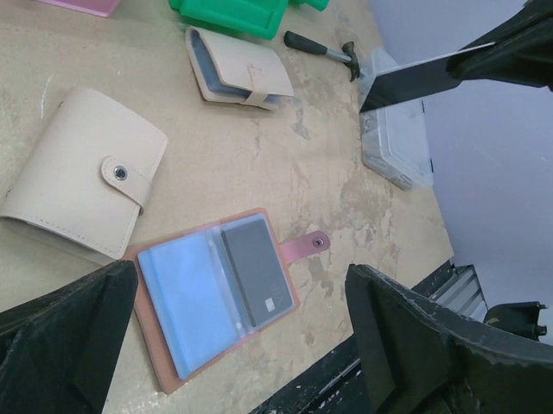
For this image, determine the depth of the spot at pixel (477, 344). Give it in cm. Digits only.

7.2

Can you measure the spot at pixel (112, 57) to the spot at pixel (135, 122) in cm? Digits only.

7.7

How far into the scene is the spot at pixel (157, 23), counting from the camera in cm? Digits only.

34.0

Which lies at a shorter distance from the camera: the spot at pixel (147, 341) or the spot at pixel (112, 57)?

spot at pixel (147, 341)

How far away does the spot at pixel (63, 78) sit from the point where this was shot in cm? Digits only.

26.3

Along the viewing direction, how far away is the spot at pixel (135, 122) in cm? Digits only.

26.3

